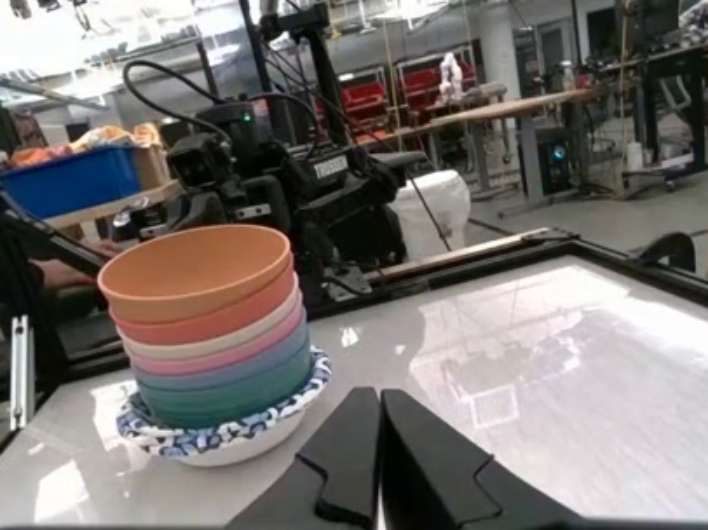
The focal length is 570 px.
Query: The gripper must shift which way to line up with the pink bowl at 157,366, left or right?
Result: Left
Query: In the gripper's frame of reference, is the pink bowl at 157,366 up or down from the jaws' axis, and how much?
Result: 131 mm down
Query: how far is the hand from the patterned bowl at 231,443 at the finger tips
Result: 354 mm
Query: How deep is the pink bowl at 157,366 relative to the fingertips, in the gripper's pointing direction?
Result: 293 mm
